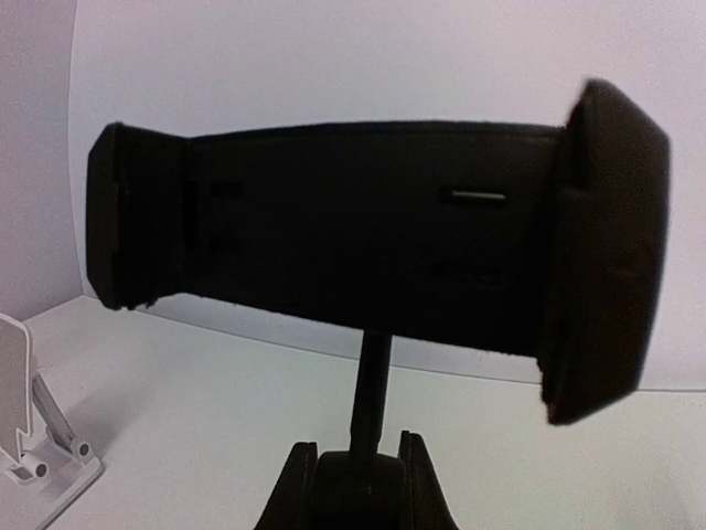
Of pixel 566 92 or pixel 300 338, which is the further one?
pixel 300 338

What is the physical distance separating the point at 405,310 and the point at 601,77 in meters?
0.377

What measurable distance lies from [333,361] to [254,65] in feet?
1.091

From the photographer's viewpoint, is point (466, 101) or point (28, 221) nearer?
point (466, 101)

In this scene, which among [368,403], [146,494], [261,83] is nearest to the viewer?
[368,403]

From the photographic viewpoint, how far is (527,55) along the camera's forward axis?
0.292m

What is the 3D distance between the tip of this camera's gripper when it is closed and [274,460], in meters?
0.185

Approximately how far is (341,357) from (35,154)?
0.545 m

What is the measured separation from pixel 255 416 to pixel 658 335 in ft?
1.397

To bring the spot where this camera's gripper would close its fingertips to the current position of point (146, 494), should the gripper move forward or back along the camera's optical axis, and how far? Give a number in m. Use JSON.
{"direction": "forward", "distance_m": 0.107}

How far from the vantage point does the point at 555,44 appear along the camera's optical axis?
0.280 m

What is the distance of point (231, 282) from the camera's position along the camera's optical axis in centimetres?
6.2

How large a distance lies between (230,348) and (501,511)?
1.048ft

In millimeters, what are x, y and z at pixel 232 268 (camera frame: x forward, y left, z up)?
(62, 19, 0)

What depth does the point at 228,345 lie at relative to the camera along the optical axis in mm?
414

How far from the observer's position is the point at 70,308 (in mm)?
474

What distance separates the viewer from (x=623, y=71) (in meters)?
0.265

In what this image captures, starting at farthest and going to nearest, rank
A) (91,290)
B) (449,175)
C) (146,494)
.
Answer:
(91,290), (146,494), (449,175)

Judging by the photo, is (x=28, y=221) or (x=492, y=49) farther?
(x=28, y=221)

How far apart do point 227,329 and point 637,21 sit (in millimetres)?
591

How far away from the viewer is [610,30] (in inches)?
10.11

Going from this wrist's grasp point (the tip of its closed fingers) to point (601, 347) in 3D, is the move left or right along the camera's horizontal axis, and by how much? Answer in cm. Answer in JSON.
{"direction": "right", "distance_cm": 2.8}

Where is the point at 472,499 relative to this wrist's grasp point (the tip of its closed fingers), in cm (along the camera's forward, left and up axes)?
(11.7, -8.6, -10.4)

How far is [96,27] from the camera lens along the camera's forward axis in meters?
0.416

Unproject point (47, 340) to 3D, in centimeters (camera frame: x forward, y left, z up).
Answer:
(37.7, 38.1, -9.6)

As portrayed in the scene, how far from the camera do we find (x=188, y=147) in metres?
0.063

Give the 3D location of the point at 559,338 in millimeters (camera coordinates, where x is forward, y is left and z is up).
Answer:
(36, -23, -8)
